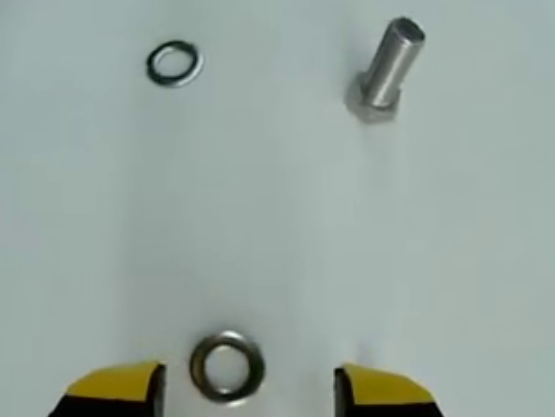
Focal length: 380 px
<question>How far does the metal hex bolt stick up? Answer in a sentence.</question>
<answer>The metal hex bolt stands 2.6 inches high.</answer>
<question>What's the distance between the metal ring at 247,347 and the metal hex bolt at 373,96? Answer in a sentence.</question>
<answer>The distance separating the metal ring at 247,347 and the metal hex bolt at 373,96 is roughly 5.6 inches.</answer>
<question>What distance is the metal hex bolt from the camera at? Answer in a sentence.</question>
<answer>Looking through the camera, the metal hex bolt is about 7.4 inches away.</answer>
